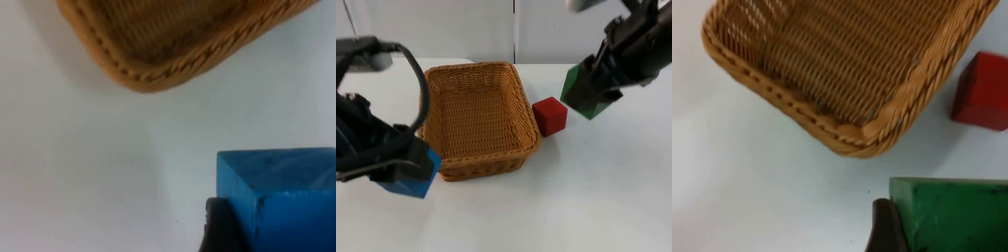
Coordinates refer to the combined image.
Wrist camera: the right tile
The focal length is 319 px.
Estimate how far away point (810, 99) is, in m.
0.310
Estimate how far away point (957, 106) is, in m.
0.302
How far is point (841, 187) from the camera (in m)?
0.303
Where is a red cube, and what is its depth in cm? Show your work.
Pixel: (983, 99)
Opposite edges: (978, 125), (994, 53)
Size in pixels = sqrt((994 - 978)**2 + (125 - 53)**2) = 74 px
Physical size ~ 6.7 cm
Distance from the camera = focal length * physical size / size in pixels = 319 * 6.7 / 74 = 28.9 cm
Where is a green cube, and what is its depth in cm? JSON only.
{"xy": [952, 215], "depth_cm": 8.3}
